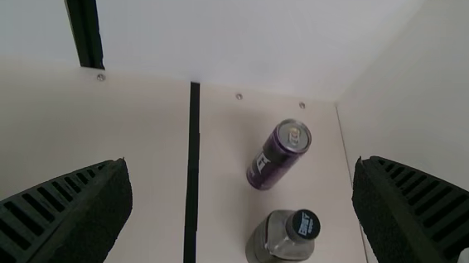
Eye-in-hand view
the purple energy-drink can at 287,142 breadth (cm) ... 5.1
